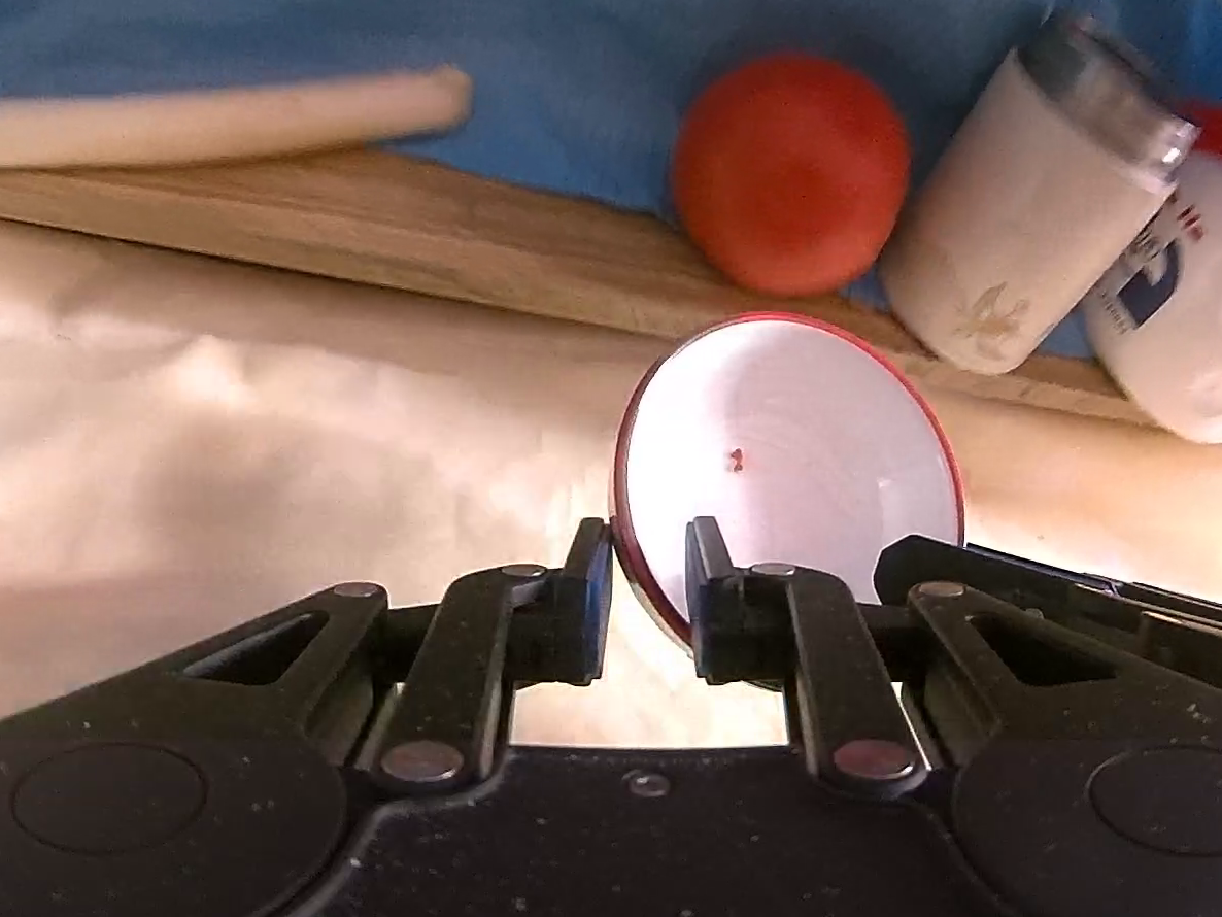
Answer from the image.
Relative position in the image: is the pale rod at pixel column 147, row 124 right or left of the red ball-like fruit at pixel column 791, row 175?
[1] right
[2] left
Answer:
2
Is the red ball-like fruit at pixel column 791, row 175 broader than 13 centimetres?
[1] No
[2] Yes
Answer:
1
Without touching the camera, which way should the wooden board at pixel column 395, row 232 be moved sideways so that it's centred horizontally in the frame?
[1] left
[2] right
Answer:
2
